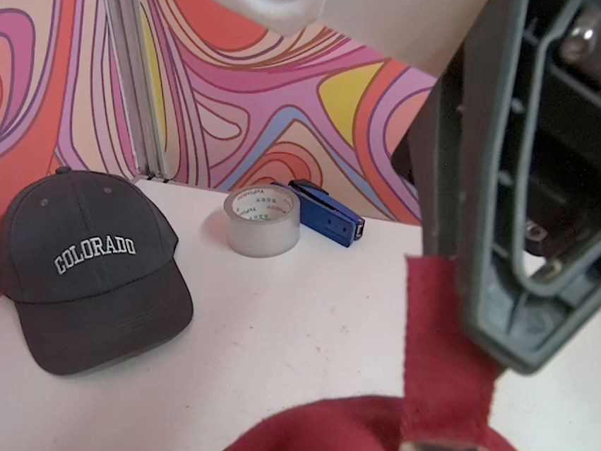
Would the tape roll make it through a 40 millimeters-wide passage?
No
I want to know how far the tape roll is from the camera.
Approximately 632 millimeters
